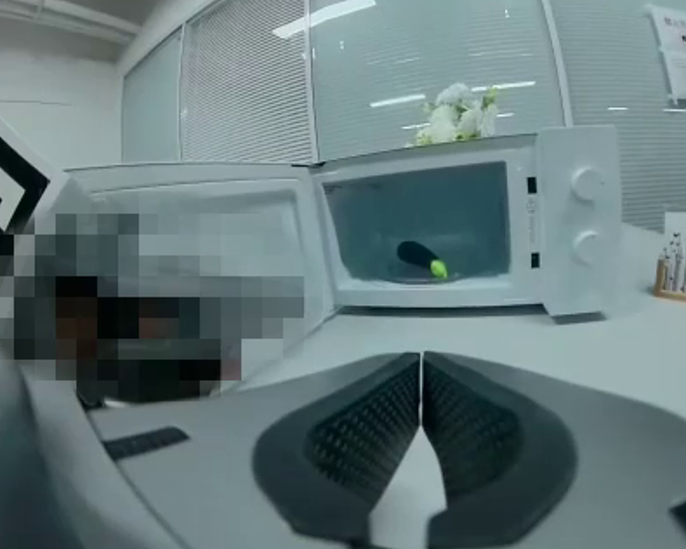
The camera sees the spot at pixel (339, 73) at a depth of 975 millimetres.
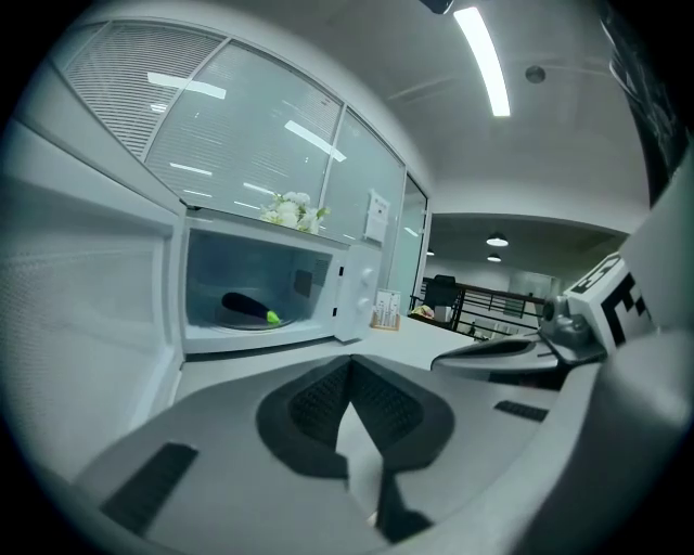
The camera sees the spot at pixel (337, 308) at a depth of 402 millimetres.
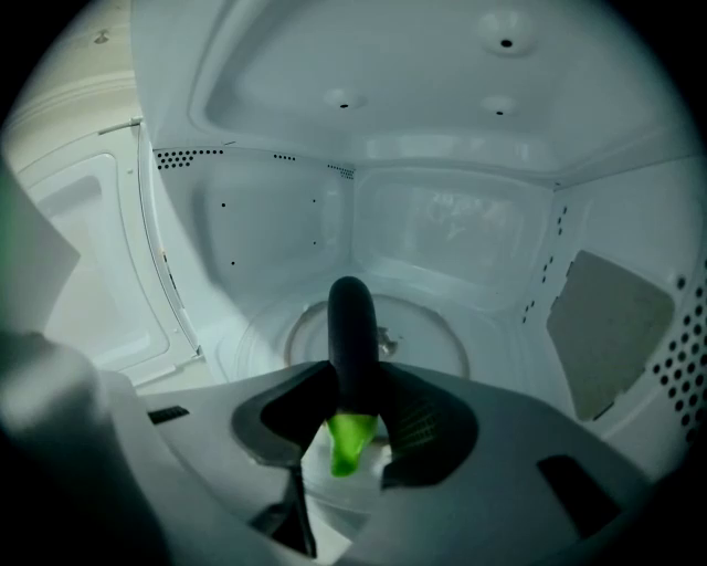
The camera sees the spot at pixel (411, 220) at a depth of 237 millimetres.
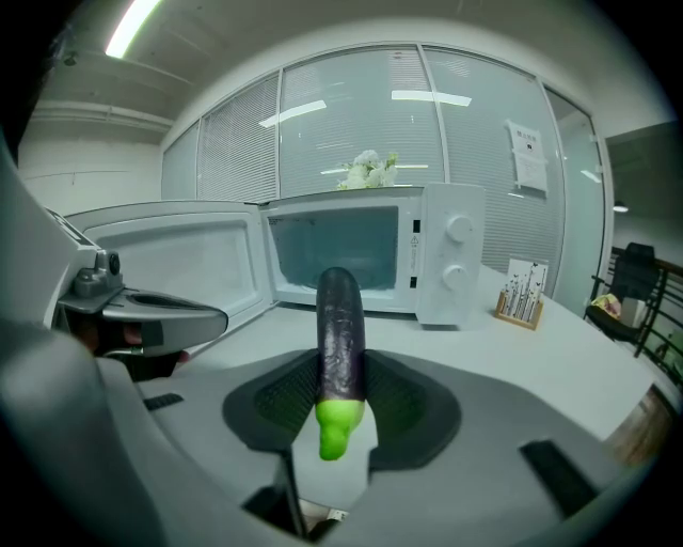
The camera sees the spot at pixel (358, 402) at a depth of 93 millimetres.
